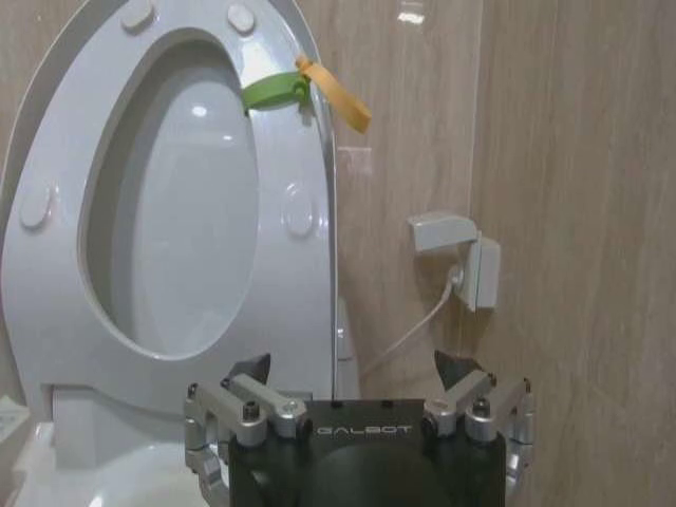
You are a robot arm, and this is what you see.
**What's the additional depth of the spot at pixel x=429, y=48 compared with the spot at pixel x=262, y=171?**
32.5 centimetres

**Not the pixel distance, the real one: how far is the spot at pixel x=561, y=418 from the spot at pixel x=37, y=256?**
65.0 centimetres

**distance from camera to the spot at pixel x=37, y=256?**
37.4 centimetres

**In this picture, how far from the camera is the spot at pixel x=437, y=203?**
74.3 centimetres

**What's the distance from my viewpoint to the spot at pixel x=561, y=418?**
45.1 centimetres

